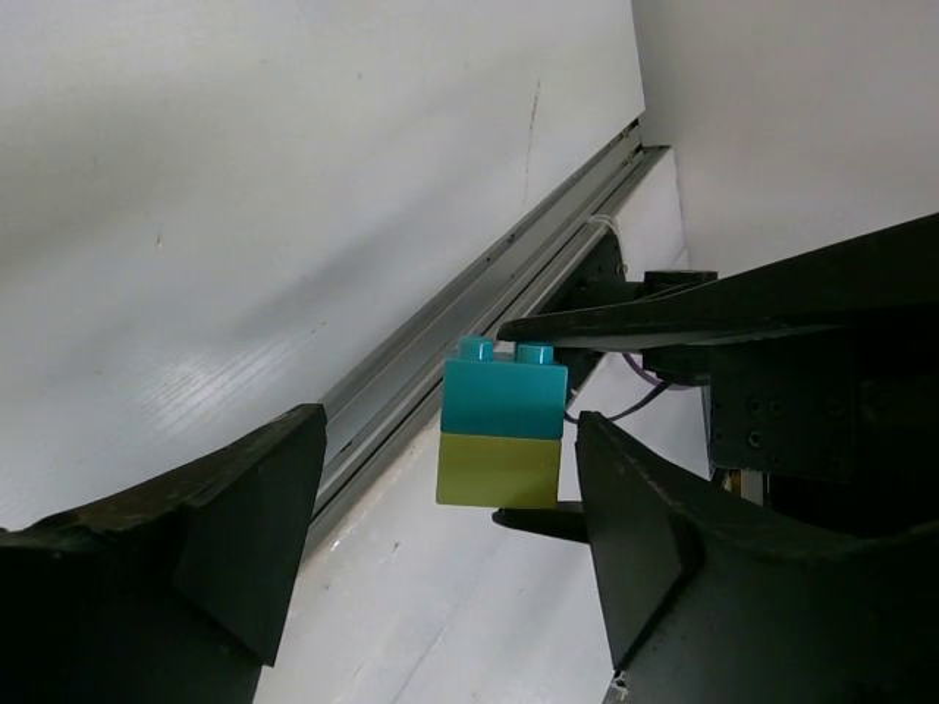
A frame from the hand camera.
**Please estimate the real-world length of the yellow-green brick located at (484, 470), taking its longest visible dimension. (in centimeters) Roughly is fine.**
That's around 3 centimeters.

